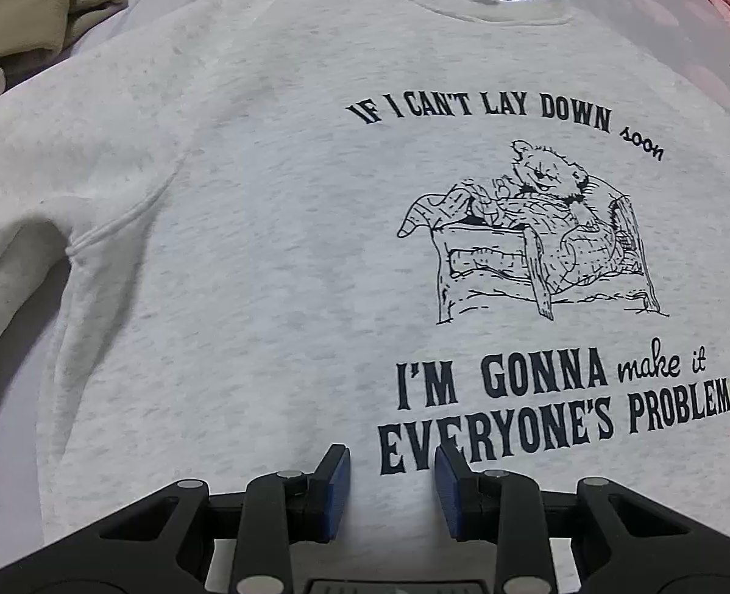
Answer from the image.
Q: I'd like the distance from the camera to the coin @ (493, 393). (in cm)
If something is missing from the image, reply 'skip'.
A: skip
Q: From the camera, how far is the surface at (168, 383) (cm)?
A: About 17.3 centimetres
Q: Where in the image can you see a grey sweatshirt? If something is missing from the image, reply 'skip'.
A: (283, 257)
